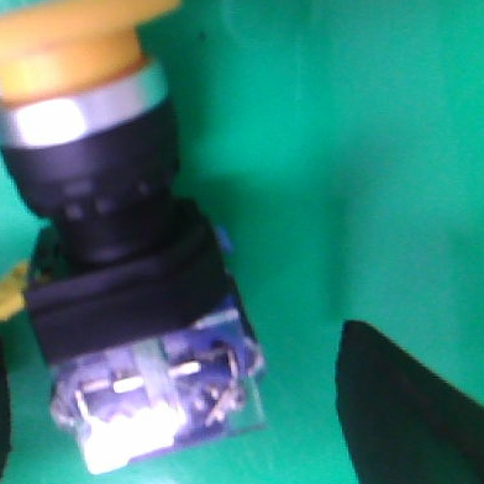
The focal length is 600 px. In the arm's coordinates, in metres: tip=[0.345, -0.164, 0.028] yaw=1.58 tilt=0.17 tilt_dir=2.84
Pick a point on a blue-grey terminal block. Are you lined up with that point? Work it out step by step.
Blue-grey terminal block: at (161, 404)
Spot straight below the gripper: (179, 375)
Gap right in the image ≈ -0.004 m
Gap up in the image ≈ 0.000 m
Image right, in the arm's axes = (cos(yaw), sin(yaw)) = (cos(1.58), sin(1.58)) = (-0.009, 1.000)
Image up, in the arm's axes = (-sin(yaw), cos(yaw)) = (-1.000, -0.009)
Move = gap right · image right + gap up · image up = -0.004 · (-0.009, 1.000) + 0.000 · (-1.000, -0.009) = (0.000, -0.004) m
Goal = tip + move = (0.345, -0.164) + (0.000, -0.004) = (0.345, -0.168) m
Distance to move = √(0.000² + (-0.004)²) = 0.004 m
Lined up (within 0.02 m)? 0.004 < 0.02, so yes
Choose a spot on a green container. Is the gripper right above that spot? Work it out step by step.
Green container: at (420, 126)
Spot straight below the gripper: (179, 375)
Gap right in the image ≈ 0.053 m
Gap up in the image ≈ 0.046 m
Image right, in the arm's axes = (cos(yaw), sin(yaw)) = (cos(1.58), sin(1.58)) = (-0.009, 1.000)
Image up, in the arm's axes = (-sin(yaw), cos(yaw)) = (-1.000, -0.009)
Move = gap right · image right + gap up · image up = 0.053 · (-0.009, 1.000) + 0.046 · (-1.000, -0.009) = (-0.046, 0.053) m
Goal = tip + move = (0.345, -0.164) + (-0.046, 0.053) = (0.299, -0.111) m
Distance to move = √((-0.046)² + 0.053²) = 0.070 m
Lined up (within 0.02 m)? 0.070 ≥ 0.02, so no
